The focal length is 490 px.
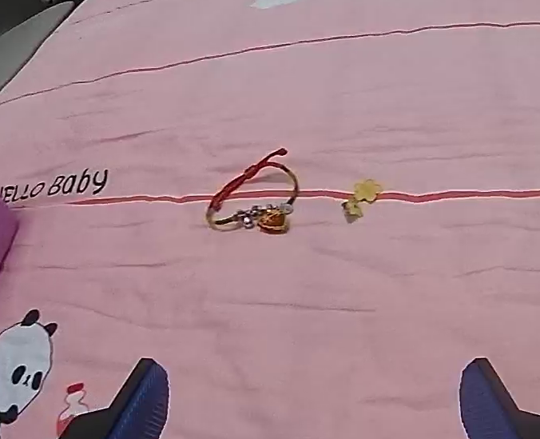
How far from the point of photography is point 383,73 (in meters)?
0.44

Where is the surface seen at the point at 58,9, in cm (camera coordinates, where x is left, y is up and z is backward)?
(57.5, 56.7, -115.2)

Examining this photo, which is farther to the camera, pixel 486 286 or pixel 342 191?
pixel 342 191

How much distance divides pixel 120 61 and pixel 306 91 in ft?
1.07

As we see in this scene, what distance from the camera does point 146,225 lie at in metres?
0.39

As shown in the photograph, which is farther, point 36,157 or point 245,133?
point 36,157

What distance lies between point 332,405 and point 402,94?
277mm

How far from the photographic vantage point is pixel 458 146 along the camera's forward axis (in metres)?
0.35

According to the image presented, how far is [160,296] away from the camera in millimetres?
335

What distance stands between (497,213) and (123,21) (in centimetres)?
70.1

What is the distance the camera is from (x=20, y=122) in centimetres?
63.3

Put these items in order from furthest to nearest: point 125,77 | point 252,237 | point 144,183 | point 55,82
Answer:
1. point 55,82
2. point 125,77
3. point 144,183
4. point 252,237

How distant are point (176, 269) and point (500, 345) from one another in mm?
223

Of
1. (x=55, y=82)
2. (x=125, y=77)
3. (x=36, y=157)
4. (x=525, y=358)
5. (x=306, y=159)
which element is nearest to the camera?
(x=525, y=358)

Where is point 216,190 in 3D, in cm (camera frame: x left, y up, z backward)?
(4.3, 2.3, -39.3)

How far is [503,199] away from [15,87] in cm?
77.4

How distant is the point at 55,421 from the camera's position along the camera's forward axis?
29.0cm

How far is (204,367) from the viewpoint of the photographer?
0.29 m

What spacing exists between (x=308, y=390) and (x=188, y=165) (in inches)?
9.50

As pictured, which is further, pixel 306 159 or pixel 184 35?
pixel 184 35

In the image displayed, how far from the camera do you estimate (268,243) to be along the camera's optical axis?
33.7 cm

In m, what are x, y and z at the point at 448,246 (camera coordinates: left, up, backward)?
(-0.111, -0.016, -0.292)

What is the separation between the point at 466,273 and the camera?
0.901ft
